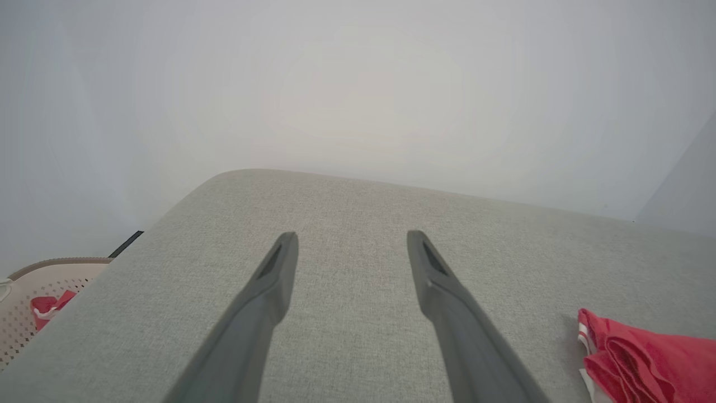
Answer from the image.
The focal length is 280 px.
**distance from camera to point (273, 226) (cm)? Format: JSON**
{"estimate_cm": 34.4}

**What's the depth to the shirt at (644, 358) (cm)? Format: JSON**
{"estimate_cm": 19.2}

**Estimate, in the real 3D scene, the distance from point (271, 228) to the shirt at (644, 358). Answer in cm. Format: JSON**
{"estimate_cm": 36.8}

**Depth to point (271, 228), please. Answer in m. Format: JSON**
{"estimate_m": 0.342}

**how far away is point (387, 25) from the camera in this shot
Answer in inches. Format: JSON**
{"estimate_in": 19.0}

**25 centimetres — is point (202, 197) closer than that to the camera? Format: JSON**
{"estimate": false}

